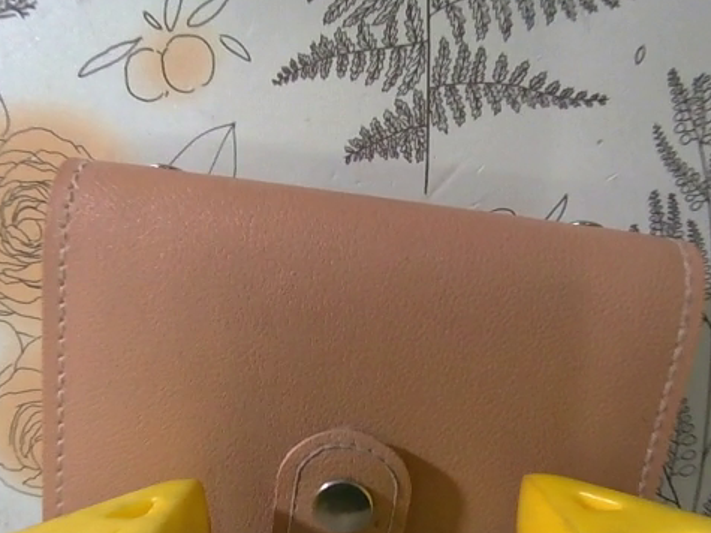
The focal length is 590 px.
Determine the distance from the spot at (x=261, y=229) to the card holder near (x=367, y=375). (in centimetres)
2.8 cm
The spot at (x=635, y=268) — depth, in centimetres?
9.1 cm
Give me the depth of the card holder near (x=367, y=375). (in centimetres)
9.3 cm
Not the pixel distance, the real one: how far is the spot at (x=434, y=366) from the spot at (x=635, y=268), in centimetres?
3.5 cm
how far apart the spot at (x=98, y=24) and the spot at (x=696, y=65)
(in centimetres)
11.2 cm
